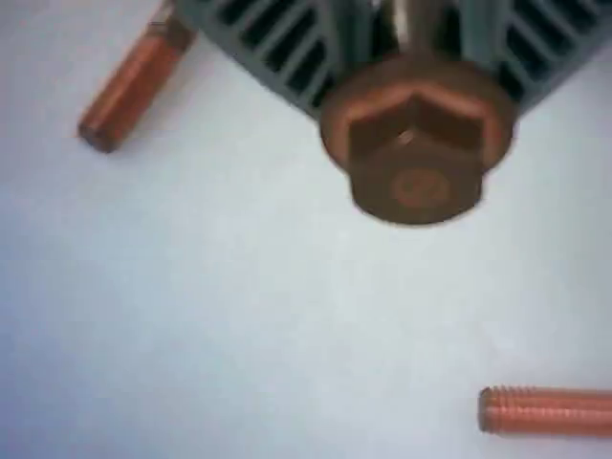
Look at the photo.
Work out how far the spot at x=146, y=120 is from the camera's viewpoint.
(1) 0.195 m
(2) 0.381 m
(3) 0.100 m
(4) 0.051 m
1

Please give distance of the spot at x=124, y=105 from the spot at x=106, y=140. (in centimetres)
1.7 cm

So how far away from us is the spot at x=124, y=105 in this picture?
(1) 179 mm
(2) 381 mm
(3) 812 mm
1

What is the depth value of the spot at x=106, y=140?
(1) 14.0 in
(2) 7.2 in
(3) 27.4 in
2

